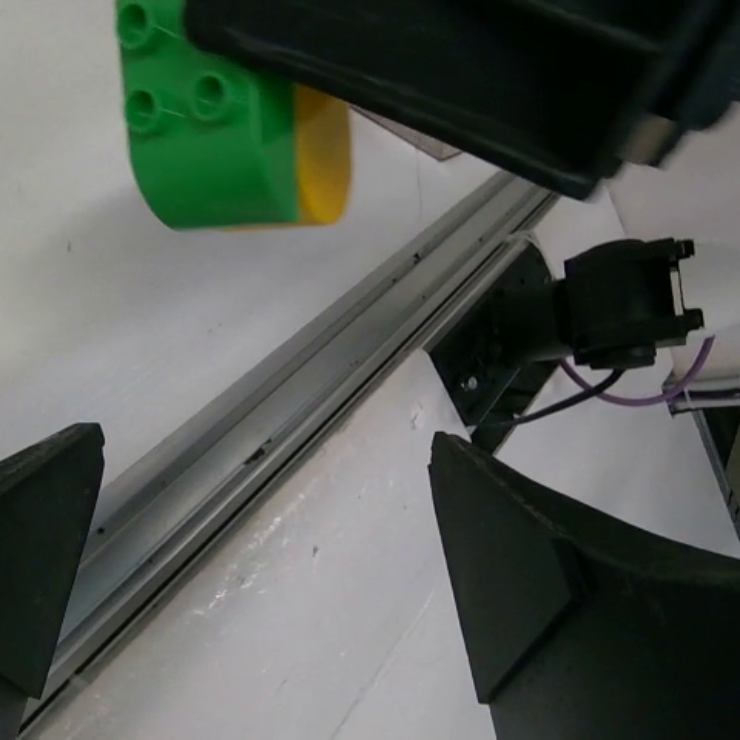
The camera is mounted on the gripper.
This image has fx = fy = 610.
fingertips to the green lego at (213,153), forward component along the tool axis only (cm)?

2.8 centimetres.

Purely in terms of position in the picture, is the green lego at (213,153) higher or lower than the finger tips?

Higher.

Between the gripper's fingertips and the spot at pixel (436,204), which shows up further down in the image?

The gripper's fingertips.

